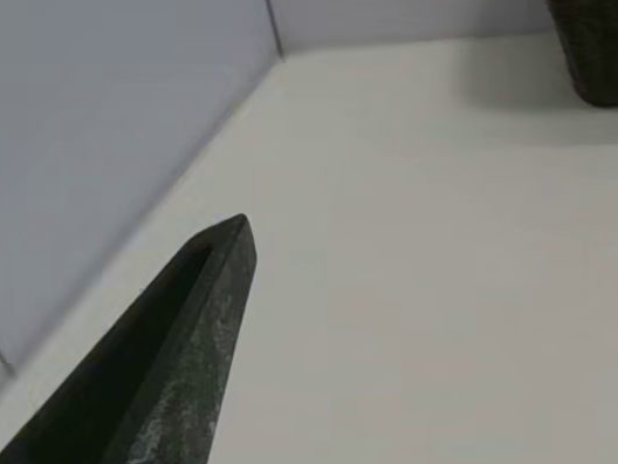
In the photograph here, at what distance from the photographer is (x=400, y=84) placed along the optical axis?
565 millimetres

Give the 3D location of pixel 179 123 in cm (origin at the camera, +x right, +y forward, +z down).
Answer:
(-7.9, 51.6, -6.9)

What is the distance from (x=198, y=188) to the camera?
0.484 m

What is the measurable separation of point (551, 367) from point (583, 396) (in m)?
0.020

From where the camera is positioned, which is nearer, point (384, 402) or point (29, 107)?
point (384, 402)

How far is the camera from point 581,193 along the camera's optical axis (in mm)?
382

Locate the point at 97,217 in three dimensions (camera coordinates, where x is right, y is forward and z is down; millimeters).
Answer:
(-106, 427, -7)

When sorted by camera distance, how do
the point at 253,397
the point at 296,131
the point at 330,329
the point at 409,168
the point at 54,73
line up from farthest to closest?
the point at 296,131 → the point at 409,168 → the point at 54,73 → the point at 330,329 → the point at 253,397

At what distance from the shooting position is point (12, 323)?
1.197 feet

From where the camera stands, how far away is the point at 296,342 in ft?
1.089

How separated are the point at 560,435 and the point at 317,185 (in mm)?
240

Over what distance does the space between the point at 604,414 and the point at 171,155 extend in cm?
33.2

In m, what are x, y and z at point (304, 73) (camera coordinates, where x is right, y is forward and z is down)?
(0.000, 0.629, -0.127)

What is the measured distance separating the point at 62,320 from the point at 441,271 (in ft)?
0.599

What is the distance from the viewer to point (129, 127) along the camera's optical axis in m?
0.461

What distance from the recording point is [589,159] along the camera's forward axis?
0.410m

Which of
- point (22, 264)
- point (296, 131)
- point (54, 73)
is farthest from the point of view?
point (296, 131)

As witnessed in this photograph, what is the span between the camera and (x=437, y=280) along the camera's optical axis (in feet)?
1.137

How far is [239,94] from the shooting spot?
606 mm

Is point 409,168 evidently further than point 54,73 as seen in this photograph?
Yes

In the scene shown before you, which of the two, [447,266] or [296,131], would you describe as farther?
[296,131]

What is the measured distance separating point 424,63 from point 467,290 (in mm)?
306
